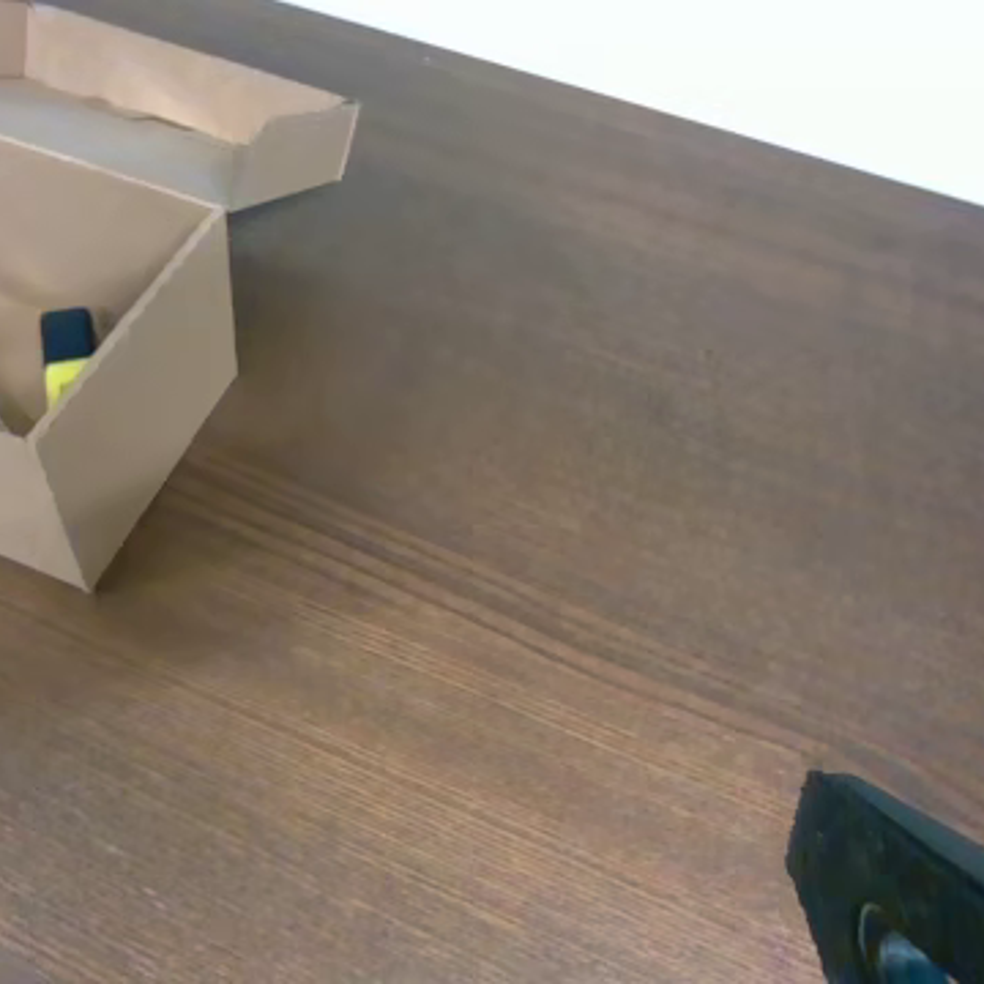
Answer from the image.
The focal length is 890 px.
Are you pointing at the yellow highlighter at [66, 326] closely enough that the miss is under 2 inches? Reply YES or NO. NO
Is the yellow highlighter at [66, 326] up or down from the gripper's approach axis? down
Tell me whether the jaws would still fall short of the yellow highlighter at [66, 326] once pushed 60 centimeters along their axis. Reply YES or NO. NO
